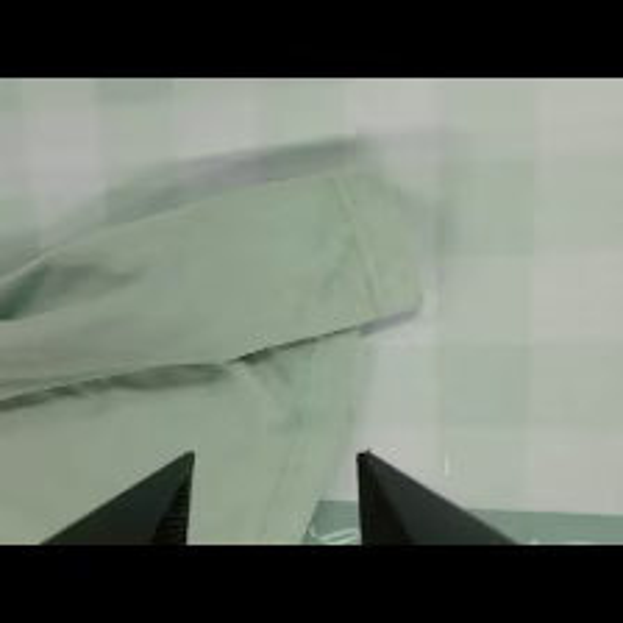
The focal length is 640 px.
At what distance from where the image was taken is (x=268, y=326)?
0.308m

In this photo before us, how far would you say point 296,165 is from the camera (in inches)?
11.68

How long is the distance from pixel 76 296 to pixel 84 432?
74 millimetres

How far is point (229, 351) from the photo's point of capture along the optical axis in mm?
312

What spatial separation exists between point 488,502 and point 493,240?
12.6 centimetres

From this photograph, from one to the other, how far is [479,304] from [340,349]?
0.067 metres

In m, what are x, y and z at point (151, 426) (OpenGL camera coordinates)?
(-0.061, -0.042, -0.329)

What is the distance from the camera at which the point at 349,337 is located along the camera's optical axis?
308 mm

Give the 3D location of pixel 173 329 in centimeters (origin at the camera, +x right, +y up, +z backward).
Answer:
(-4.7, 0.8, -31.1)

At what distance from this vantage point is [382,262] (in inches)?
11.70

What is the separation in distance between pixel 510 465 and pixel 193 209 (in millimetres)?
194

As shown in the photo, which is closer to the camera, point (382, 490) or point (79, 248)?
point (382, 490)

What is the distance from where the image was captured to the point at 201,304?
0.308 metres

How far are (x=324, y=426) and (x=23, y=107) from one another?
0.220m

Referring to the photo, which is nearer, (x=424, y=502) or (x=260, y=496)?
(x=424, y=502)

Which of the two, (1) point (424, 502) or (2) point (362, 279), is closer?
(1) point (424, 502)

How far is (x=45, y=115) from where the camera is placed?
1.047 ft

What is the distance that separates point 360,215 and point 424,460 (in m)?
0.122

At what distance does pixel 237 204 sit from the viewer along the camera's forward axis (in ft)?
0.990

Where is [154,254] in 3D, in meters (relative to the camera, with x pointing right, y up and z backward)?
(-0.056, 0.044, -0.306)

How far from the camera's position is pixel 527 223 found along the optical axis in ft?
0.917
